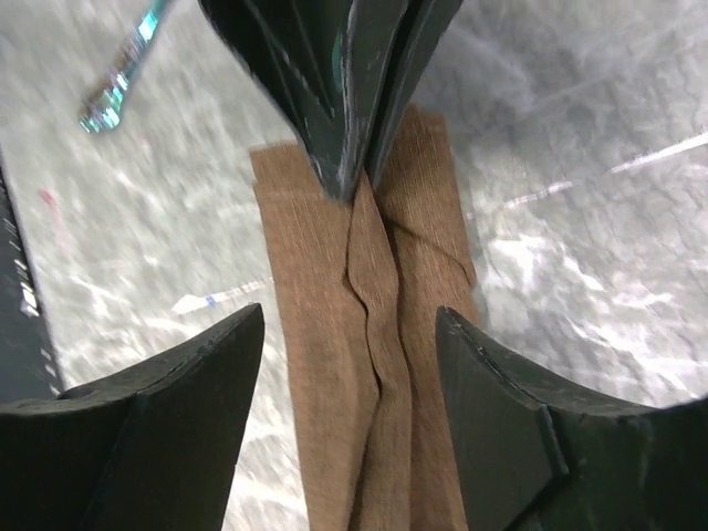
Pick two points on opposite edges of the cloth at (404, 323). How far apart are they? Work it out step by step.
Actual size ≈ 8.6 cm
Endpoints: (285, 343), (475, 312)
Apparent size = √((475 - 285)² + (343 - 312)²) = 193 px
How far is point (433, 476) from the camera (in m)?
0.19
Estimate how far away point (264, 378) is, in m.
0.23
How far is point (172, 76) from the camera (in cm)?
23.5
